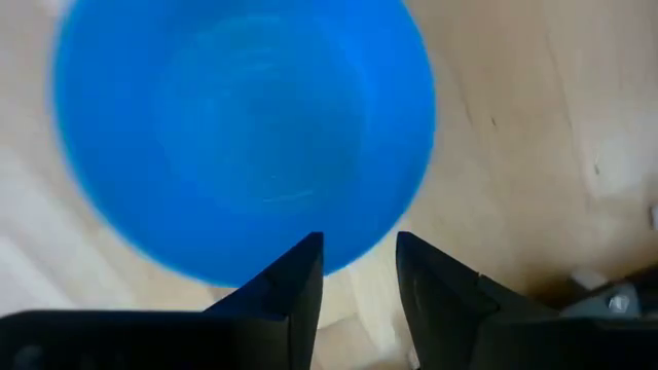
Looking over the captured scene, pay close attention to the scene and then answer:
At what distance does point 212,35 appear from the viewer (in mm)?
138

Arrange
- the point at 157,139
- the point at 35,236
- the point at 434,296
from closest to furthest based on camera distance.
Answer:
the point at 434,296 → the point at 157,139 → the point at 35,236

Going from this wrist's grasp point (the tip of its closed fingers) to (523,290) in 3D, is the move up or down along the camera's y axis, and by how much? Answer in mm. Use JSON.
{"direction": "down", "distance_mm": 41}

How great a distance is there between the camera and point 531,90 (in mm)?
161

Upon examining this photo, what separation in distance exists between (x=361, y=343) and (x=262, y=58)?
166mm

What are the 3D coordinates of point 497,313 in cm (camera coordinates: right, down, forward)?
(2.8, 2.2, 5.7)

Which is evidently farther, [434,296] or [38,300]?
[38,300]

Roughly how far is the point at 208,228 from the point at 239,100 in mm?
61

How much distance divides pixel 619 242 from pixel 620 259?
1.2 cm

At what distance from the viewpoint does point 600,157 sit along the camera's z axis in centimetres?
17.5

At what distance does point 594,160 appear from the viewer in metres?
0.17

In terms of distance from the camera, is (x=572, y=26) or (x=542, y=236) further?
(x=542, y=236)

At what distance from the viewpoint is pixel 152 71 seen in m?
0.13

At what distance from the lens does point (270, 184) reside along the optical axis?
16.1cm

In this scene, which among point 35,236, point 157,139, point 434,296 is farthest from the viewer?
point 35,236

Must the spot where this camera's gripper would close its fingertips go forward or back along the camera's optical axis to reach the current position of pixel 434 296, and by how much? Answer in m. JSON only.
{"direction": "back", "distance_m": 0.035}

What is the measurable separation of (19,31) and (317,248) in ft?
0.53

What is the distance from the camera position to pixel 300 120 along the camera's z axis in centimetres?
15.4

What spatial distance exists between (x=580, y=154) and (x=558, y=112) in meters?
0.03

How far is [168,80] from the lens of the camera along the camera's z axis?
0.14m

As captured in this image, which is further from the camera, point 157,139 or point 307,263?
point 157,139

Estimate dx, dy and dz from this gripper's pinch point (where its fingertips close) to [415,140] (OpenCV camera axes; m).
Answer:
(0.025, -0.040, 0.031)

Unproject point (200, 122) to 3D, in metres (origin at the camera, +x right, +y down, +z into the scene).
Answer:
(-0.059, -0.030, 0.149)

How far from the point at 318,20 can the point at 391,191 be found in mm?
80

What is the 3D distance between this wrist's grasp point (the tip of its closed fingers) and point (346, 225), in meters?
0.05

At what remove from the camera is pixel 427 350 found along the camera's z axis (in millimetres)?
80

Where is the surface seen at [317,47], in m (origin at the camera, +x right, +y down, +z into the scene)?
(-0.006, -0.061, 0.144)
